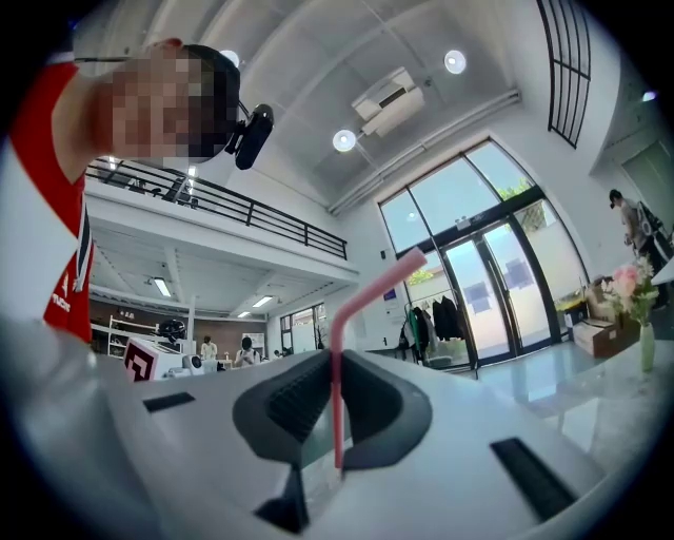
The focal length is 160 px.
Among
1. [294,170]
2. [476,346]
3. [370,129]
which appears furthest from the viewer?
[294,170]

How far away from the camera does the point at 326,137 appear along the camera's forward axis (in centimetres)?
354.8

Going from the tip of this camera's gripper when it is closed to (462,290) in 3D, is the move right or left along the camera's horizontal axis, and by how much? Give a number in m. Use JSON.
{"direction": "right", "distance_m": 2.311}

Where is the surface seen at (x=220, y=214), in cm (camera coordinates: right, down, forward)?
(-207.1, -94.4, 230.7)

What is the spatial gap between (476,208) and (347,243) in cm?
322.9

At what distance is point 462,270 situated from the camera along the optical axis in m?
2.60

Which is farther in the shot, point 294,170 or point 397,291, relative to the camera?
point 294,170

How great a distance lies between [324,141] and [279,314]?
636.2cm

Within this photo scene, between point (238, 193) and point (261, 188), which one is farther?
point (261, 188)

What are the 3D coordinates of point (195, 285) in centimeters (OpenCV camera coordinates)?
(-364.3, 41.3, 318.7)

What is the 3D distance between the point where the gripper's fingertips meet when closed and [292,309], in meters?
6.05

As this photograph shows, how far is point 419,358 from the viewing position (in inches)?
94.83

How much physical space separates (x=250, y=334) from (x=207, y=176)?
600.3 cm

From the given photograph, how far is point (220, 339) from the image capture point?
5.13m

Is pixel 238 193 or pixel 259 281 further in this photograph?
pixel 259 281

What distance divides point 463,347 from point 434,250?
1983 millimetres

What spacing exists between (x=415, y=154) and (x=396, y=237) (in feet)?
6.93

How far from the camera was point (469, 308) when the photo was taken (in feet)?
7.82

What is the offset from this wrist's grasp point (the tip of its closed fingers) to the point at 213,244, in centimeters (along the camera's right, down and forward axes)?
(-177.8, -40.2, 177.7)

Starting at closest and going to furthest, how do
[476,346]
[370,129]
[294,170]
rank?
1. [476,346]
2. [370,129]
3. [294,170]

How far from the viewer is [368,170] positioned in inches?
170.80

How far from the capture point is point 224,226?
6.611 ft

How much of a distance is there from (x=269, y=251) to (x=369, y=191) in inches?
117.96

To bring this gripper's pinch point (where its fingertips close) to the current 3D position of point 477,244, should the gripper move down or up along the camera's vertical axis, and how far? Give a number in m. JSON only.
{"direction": "up", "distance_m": 0.528}

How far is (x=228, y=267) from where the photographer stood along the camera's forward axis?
9.173 ft

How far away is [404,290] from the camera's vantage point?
3129 mm

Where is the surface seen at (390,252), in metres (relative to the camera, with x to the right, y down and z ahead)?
(1.118, -0.362, 3.425)
